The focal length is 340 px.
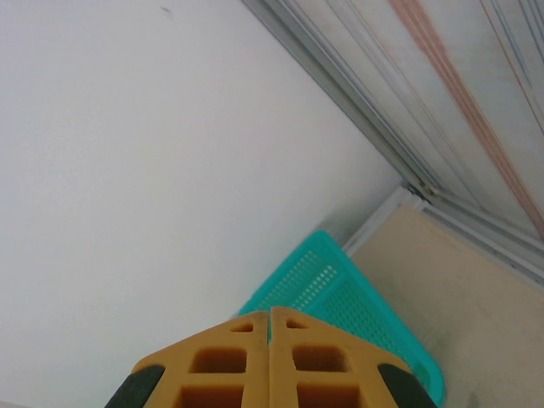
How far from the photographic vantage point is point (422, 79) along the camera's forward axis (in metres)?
0.364

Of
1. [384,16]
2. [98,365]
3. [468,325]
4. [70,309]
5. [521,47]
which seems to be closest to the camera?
[521,47]

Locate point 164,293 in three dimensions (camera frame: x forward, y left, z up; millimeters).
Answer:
(696, 220, -183)

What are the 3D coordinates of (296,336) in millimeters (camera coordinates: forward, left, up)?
(75, -5, -29)

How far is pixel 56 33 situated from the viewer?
0.468m

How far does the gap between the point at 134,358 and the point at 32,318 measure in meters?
0.226

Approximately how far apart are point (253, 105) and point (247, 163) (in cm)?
10.4

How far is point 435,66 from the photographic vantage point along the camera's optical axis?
1.072ft

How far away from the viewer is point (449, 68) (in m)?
0.310

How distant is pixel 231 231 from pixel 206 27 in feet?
1.182

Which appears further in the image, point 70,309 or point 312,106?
point 70,309

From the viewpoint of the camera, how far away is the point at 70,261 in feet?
2.010

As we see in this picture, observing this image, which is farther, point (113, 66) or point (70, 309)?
point (70, 309)

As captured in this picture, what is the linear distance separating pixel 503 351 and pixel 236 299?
19.35 inches

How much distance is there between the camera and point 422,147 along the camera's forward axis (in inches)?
21.63

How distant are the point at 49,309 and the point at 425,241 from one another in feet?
2.323

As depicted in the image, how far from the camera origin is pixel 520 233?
52.1 cm

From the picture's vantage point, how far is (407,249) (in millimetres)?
617

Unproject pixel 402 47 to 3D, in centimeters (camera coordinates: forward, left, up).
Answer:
(34.1, -13.1, 15.7)

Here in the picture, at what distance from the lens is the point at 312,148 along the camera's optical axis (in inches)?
25.36

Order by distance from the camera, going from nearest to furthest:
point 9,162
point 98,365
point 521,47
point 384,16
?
point 521,47, point 384,16, point 9,162, point 98,365

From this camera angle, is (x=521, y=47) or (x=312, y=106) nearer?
(x=521, y=47)

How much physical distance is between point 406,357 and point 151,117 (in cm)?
53.7
